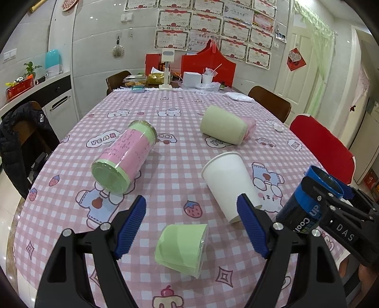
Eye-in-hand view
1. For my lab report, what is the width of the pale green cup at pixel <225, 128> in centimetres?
About 7.0cm.
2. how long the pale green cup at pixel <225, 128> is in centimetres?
About 10.8cm.
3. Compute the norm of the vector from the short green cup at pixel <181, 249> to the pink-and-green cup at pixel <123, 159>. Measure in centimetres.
About 14.0cm.
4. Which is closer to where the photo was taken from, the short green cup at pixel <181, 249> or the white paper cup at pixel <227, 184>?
The short green cup.
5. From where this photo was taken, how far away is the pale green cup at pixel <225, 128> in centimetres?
About 32.5cm.
